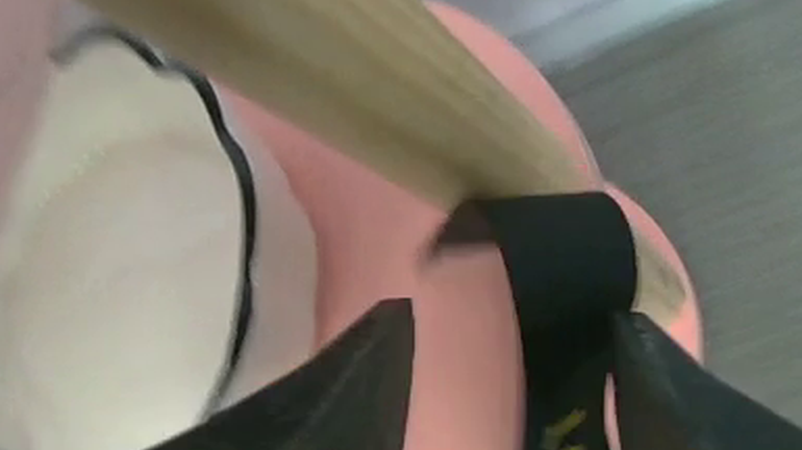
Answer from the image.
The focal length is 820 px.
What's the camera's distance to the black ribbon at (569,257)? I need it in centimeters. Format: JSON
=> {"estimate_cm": 15.3}
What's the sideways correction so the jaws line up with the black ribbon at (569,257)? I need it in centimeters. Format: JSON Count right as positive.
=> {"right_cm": 1.1}
